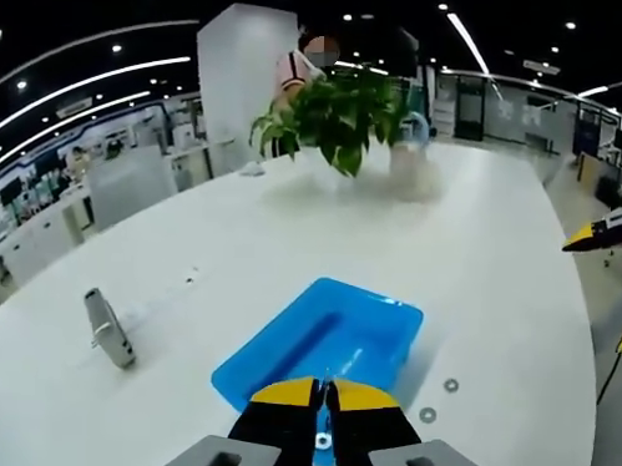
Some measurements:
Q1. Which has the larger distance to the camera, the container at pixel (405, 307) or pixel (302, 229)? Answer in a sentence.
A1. I think pixel (302, 229).

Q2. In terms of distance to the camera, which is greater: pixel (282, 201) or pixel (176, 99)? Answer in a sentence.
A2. Pixel (176, 99) is deeper.

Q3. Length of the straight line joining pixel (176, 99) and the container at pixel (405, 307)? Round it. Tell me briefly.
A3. Approximately 548 cm.

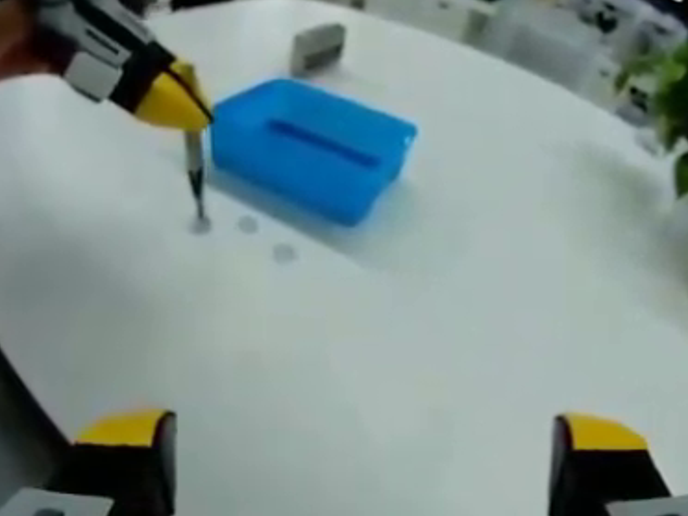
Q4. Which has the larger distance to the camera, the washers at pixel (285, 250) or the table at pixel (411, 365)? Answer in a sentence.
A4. I think the washers.

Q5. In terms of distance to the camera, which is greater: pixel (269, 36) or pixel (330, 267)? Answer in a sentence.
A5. Pixel (269, 36) is deeper.

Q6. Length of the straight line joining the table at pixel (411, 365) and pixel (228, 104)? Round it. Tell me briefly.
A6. Approximately 28 cm.

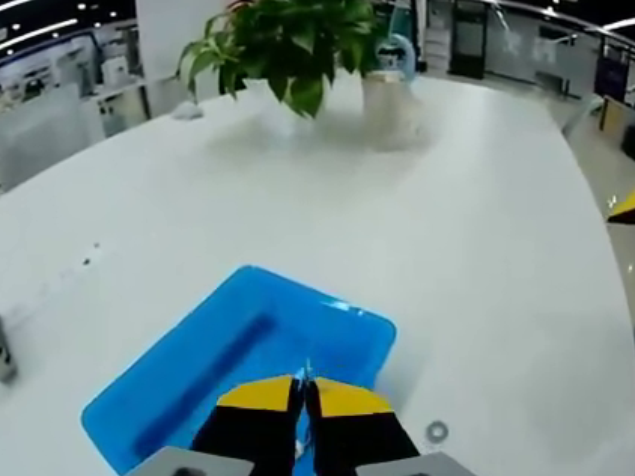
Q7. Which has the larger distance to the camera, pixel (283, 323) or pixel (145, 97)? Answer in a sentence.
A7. I think pixel (145, 97).

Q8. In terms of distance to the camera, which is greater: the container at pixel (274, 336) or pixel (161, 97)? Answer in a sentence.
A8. Pixel (161, 97) is deeper.

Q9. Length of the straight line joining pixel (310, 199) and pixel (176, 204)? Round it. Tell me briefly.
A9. Approximately 19 cm.

